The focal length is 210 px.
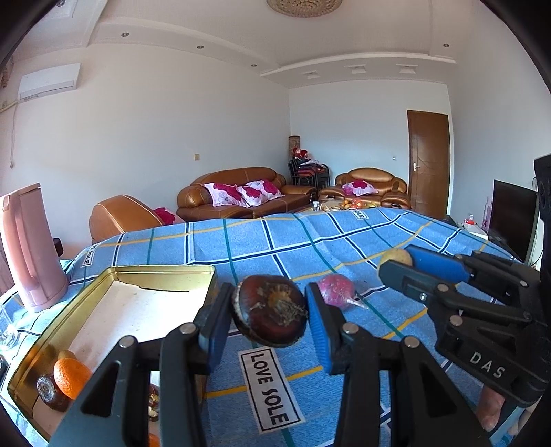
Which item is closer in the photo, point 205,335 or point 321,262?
point 205,335

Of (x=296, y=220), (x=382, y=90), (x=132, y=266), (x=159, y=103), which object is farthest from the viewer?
(x=382, y=90)

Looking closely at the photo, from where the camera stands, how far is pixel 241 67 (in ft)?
9.305

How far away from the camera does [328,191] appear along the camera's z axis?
3293mm

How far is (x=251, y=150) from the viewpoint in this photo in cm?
346.2

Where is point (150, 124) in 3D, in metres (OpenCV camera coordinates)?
(-1.443, -1.345, 1.992)

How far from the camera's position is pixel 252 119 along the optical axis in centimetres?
335.9

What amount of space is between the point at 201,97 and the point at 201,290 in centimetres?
313.2

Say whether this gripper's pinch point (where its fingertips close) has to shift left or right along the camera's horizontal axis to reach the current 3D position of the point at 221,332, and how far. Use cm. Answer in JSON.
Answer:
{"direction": "left", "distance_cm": 2.1}

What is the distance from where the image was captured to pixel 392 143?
3231 millimetres

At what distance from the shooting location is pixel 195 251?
357 millimetres

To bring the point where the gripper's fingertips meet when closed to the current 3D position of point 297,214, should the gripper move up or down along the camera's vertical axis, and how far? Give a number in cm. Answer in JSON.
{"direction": "up", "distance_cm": 8.1}

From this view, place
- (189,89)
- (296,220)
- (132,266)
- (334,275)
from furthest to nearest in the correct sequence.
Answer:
(189,89), (296,220), (132,266), (334,275)

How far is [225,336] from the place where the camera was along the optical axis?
0.088 metres

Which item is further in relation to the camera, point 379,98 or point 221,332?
point 379,98

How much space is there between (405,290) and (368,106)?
445.8 cm

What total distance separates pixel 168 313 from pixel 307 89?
16.176 feet

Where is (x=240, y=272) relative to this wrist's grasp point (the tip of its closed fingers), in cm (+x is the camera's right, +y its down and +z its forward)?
(-4.7, 2.6, 20.4)

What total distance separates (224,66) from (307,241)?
3.624m

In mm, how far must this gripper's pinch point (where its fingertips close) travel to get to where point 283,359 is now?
102

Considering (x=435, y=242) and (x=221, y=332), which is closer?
(x=221, y=332)

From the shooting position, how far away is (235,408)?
0.128 m

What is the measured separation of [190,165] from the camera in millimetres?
2604

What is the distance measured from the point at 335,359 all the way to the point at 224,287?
0.067m

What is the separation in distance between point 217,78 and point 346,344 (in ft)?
11.893

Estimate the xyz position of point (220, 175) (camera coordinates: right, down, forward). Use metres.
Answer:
(-0.681, -0.826, 2.796)

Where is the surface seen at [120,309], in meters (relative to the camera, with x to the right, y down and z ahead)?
(-0.212, 0.107, 0.231)
